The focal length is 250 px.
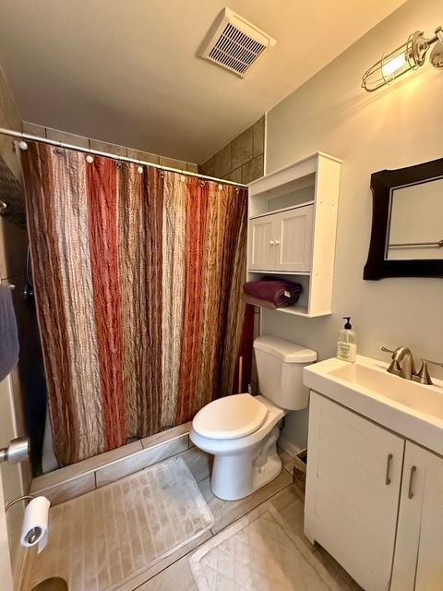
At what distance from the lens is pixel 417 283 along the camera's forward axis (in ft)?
3.45

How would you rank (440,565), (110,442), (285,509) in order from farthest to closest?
(110,442) → (285,509) → (440,565)

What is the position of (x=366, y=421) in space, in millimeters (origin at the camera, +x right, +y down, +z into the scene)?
(532, 461, 901)

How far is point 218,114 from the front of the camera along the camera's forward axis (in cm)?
171

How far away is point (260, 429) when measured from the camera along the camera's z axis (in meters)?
1.39

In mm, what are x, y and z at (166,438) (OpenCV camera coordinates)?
(-384, 996, 1720)

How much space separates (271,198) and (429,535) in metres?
1.77

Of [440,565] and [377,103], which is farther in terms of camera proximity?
[377,103]

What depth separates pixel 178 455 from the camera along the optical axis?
1.74 metres

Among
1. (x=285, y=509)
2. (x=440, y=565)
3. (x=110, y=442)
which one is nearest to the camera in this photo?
(x=440, y=565)

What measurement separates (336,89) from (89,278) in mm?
1693

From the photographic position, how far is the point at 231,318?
76.0 inches

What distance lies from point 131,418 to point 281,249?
1496 mm

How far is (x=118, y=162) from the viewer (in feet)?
4.57

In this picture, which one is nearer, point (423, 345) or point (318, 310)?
point (423, 345)

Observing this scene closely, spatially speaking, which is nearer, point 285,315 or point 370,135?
point 370,135

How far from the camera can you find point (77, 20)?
1087mm

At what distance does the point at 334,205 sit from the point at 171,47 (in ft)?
3.73

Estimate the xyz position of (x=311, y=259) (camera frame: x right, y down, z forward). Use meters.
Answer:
(0.48, -0.19, 1.31)

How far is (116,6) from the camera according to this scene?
1030 mm

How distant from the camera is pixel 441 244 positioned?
965 millimetres

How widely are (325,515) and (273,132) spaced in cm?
217

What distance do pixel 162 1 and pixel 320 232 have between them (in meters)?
1.20
